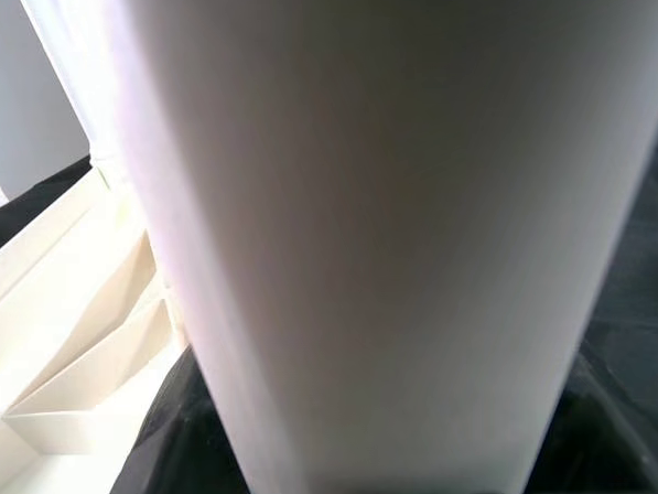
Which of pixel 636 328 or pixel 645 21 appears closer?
pixel 645 21

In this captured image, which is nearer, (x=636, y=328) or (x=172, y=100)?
(x=172, y=100)

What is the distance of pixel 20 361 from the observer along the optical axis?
0.885ft

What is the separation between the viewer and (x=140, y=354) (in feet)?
0.88

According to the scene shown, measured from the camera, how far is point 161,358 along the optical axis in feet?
0.87

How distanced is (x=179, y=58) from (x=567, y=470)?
0.243 ft

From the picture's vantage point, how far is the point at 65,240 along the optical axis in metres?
0.38

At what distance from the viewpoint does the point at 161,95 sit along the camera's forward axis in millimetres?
42

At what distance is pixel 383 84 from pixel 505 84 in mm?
11

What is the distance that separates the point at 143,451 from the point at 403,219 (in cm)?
4.8

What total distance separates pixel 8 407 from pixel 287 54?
288mm

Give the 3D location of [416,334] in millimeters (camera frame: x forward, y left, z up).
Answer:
(51, -10, -10)

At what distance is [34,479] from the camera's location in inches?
8.42

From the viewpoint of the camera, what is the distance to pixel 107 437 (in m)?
0.23

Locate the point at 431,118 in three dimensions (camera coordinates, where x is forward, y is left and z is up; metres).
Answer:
(0.040, -0.009, 0.012)

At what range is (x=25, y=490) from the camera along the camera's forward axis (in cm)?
20.9

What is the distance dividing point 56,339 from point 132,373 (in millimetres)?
72

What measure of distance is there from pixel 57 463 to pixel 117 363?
57mm

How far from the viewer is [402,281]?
0.05 m

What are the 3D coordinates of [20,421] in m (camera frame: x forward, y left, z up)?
(0.235, 0.164, -0.093)

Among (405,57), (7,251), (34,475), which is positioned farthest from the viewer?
(7,251)

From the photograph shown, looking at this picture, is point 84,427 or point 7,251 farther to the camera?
point 7,251

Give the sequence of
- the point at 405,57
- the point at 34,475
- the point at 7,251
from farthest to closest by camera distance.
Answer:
the point at 7,251 → the point at 34,475 → the point at 405,57
